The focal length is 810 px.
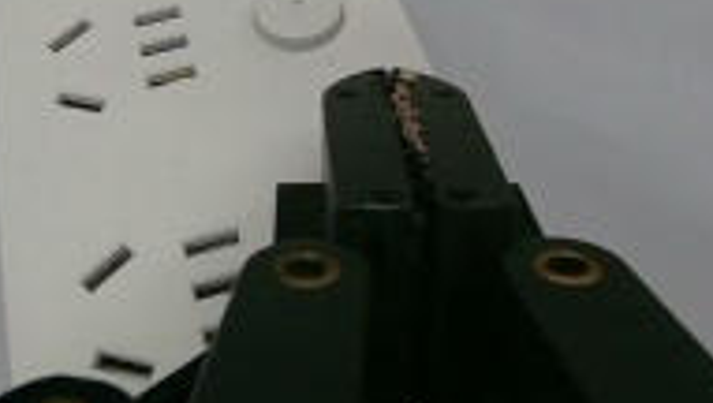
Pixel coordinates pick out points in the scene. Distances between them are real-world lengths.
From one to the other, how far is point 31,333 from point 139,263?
0.016 meters

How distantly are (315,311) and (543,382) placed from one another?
0.019 meters

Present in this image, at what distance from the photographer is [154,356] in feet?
0.334

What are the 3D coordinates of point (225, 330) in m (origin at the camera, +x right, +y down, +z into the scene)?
(-0.010, 0.010, 0.065)

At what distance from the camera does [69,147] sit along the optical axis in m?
0.117

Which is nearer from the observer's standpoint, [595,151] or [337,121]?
[337,121]

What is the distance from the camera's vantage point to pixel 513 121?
0.157m

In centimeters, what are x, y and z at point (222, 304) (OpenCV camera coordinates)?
(-1.7, 1.3, 10.5)

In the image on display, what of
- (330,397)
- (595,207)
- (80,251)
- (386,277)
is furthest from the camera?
(595,207)

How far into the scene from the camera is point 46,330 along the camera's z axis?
103mm

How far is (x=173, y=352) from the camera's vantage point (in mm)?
102

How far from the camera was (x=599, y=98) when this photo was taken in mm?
160

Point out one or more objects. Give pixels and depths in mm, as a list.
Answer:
- power strip (151, 125): 118 mm
- round button (300, 13): 126 mm

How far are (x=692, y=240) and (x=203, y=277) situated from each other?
87mm

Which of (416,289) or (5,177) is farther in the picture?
(5,177)

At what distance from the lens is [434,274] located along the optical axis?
0.257ft

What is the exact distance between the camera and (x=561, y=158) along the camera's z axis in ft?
0.502

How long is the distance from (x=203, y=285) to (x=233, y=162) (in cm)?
1.9
